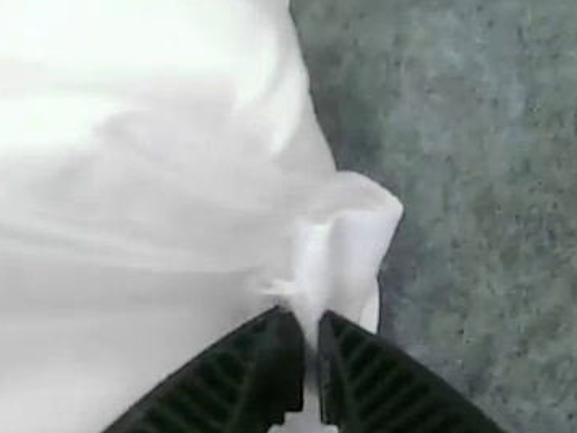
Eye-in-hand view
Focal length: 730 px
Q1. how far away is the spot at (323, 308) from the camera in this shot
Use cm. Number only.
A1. 12.5

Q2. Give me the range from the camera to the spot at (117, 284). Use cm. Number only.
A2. 12.4

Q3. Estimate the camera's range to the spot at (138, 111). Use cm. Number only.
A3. 12.1

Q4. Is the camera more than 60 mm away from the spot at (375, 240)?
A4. Yes.

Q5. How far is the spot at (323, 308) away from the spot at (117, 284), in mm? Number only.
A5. 34

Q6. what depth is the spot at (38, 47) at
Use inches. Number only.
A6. 4.7

